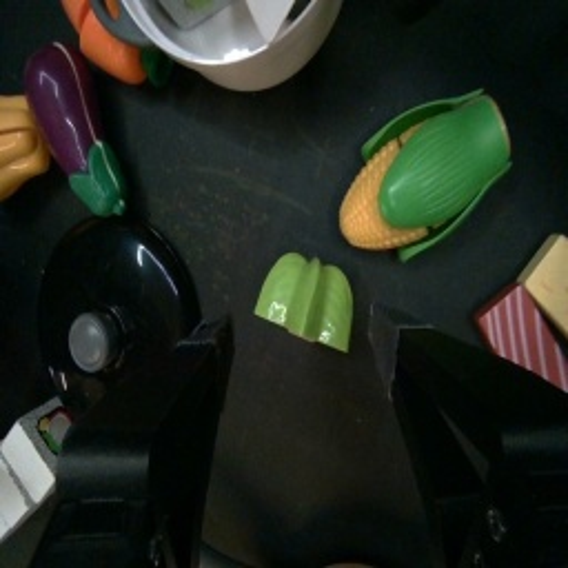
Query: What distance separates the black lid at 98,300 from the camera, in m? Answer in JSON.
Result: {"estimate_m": 0.215}
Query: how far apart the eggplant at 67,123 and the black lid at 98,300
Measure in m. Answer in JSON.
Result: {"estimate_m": 0.079}
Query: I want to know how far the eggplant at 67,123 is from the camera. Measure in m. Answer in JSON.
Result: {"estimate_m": 0.197}
